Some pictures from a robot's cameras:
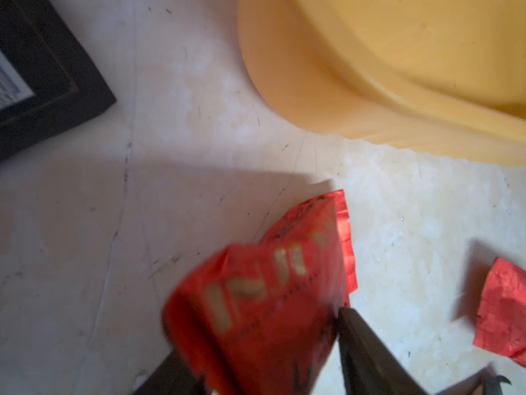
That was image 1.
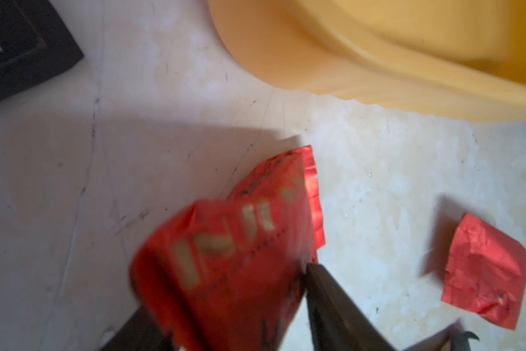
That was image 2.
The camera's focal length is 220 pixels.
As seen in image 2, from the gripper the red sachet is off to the right.
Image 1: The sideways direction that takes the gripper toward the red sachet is right.
